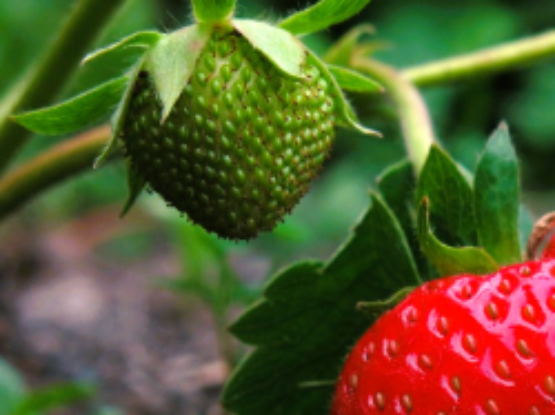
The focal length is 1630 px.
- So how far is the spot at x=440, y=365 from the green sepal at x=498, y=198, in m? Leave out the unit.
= 0.02
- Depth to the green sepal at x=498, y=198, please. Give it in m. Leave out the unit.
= 0.15
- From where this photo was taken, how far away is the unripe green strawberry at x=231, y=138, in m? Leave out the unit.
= 0.13
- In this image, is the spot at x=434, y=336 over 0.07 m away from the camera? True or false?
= true
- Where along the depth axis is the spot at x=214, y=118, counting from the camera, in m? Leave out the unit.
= 0.13
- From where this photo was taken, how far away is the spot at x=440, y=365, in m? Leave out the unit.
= 0.14
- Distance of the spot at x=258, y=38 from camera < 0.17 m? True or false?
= true
